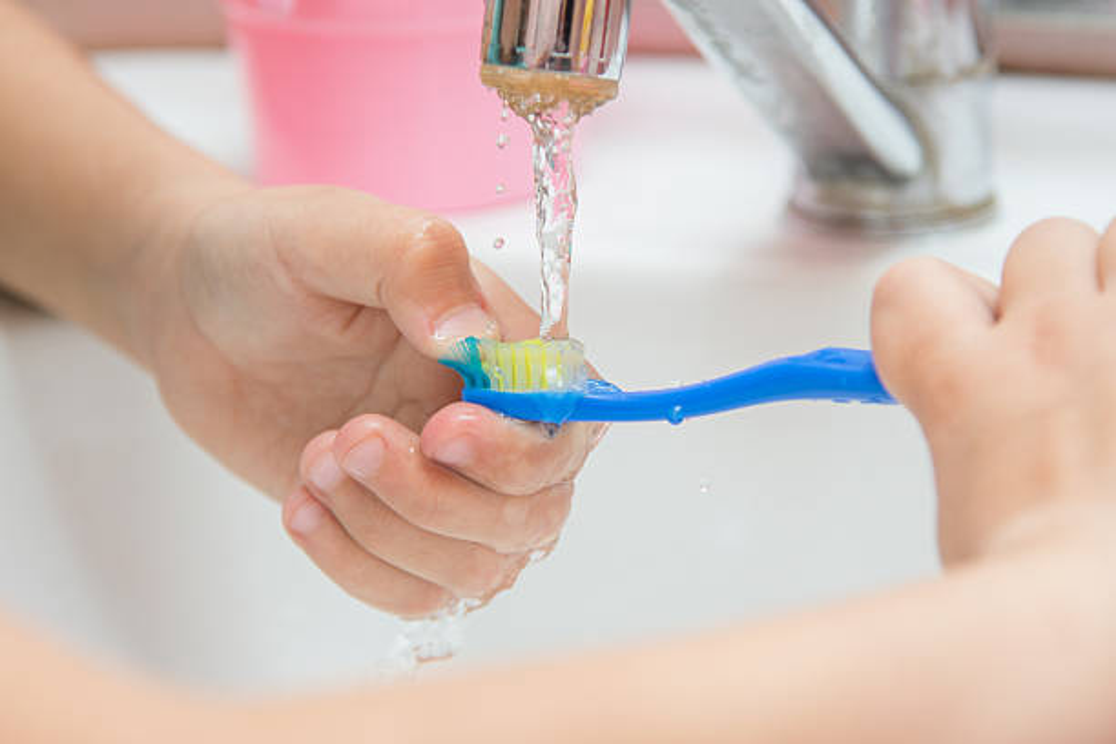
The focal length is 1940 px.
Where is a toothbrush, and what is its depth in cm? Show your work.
Location: (599, 400)
Opposite edges: (442, 360), (894, 400)
Size in pixels = sqrt((894 - 442)^2 + (400 - 360)^2) = 454 px
Real size: about 9.5 cm
Distance = focal length * real size / size in pixels = 1940 * 9.5 / 454 = 40.6 cm
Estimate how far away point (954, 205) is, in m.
0.492
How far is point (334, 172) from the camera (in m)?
0.520
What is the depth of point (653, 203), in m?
0.527
